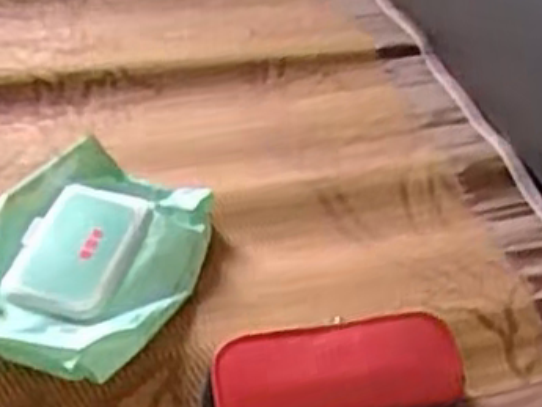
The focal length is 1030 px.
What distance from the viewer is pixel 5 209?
2.139ft

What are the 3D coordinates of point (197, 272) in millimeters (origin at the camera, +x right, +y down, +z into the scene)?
(-46, 43, 643)

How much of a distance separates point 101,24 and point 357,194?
1.057 ft

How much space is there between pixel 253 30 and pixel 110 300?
37.5 cm

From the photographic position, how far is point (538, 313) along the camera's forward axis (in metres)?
0.642

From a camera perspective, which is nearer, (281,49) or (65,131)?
(65,131)

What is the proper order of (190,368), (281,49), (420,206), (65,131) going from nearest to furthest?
(190,368) → (420,206) → (65,131) → (281,49)

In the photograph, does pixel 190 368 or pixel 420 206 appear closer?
pixel 190 368

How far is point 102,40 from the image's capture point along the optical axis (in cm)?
89.3

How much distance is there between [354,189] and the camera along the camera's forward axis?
72.3cm

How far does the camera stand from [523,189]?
729 mm

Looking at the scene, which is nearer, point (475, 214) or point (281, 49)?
point (475, 214)

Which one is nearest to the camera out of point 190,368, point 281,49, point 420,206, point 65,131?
point 190,368

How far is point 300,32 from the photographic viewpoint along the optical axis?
0.910 m

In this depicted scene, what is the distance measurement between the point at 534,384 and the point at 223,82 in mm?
371

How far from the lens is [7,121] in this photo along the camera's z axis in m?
0.793

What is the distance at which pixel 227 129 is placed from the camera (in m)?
0.797

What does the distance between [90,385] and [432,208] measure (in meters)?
0.273

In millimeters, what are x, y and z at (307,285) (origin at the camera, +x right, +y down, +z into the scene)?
(23, 52, 653)

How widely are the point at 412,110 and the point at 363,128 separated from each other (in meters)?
0.045

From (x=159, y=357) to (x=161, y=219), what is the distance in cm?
9.6

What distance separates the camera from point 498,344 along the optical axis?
0.622 m

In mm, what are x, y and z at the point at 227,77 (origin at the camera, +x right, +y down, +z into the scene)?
(-35, -101, 846)
